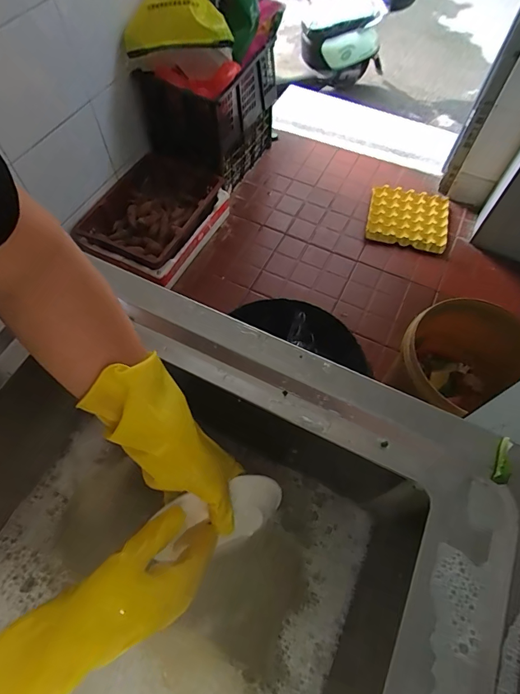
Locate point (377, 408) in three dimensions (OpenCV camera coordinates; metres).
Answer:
(0.114, 0.059, 0.381)

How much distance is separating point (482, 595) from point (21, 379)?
518 mm

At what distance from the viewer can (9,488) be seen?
1.589ft

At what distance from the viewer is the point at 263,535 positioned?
49.4cm

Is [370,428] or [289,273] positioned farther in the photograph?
[289,273]

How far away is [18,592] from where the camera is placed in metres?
0.46

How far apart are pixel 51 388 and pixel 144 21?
1.16 meters

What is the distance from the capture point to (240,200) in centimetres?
156.2

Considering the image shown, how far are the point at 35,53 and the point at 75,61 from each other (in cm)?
12.1

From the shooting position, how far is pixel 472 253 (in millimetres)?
1484

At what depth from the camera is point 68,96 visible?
1.23 metres

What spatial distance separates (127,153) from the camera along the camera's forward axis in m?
1.32

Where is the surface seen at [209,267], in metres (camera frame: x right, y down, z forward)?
(-0.184, -0.288, 1.434)

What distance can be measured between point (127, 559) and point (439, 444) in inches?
11.70

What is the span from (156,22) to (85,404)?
4.004ft

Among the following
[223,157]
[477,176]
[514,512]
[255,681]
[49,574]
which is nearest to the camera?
[514,512]

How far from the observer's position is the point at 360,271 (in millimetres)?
1417

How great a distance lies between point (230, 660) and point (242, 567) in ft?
0.30

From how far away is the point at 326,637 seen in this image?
44.4cm

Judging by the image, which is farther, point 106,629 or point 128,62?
point 128,62

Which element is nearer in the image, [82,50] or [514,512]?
[514,512]

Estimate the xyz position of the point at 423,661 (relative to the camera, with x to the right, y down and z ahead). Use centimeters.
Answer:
(12.2, 23.4, 29.3)

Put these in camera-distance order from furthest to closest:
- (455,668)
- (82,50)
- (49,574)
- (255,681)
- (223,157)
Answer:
(223,157), (82,50), (49,574), (255,681), (455,668)
